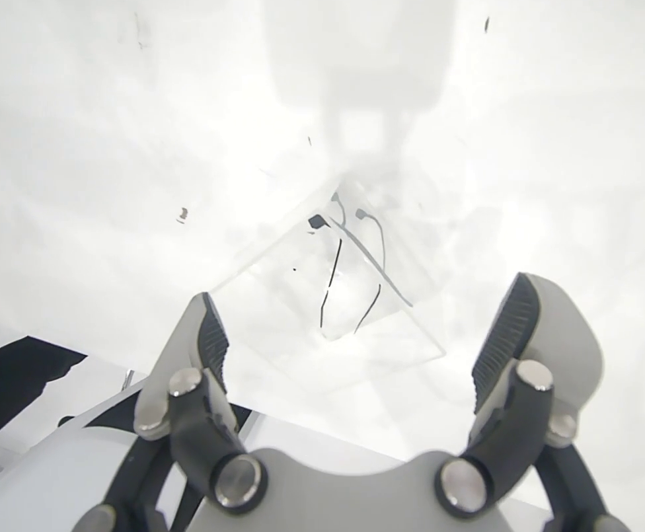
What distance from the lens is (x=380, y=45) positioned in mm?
109

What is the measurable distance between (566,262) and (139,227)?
0.789ft

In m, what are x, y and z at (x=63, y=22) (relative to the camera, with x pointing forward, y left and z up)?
(0.137, 0.105, 0.100)

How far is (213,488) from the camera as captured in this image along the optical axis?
62 millimetres

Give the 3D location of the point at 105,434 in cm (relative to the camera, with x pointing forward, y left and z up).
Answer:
(34.2, 23.1, -18.3)

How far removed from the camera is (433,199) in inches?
5.31

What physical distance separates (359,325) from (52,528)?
0.338 metres

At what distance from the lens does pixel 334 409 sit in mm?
265

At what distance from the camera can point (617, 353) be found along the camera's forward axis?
0.156 m

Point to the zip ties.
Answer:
(338,266)

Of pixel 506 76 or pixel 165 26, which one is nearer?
pixel 506 76

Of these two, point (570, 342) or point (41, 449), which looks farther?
point (41, 449)

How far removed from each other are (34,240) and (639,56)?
333mm

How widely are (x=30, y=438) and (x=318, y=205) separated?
3.502 metres

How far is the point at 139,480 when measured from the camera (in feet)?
0.242

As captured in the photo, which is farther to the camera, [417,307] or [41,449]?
[41,449]

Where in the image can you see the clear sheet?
[408, 338]

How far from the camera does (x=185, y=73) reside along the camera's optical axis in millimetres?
135

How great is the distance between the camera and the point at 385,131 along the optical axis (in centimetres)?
12.5
